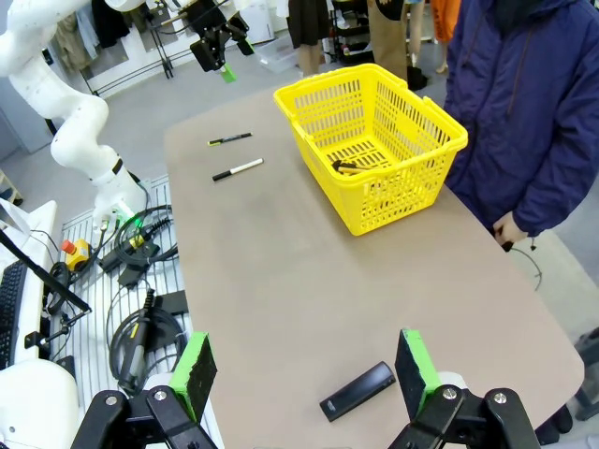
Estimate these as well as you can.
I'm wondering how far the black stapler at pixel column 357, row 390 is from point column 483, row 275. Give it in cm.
Approximately 31.7 cm.

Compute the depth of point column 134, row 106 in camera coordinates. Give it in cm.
Somewhere near 336.1 cm.

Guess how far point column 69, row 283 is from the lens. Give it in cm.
Its depth is about 86.2 cm.

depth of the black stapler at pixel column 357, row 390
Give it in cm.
43.9 cm, roughly.

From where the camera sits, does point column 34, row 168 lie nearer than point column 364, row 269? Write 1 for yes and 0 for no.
0

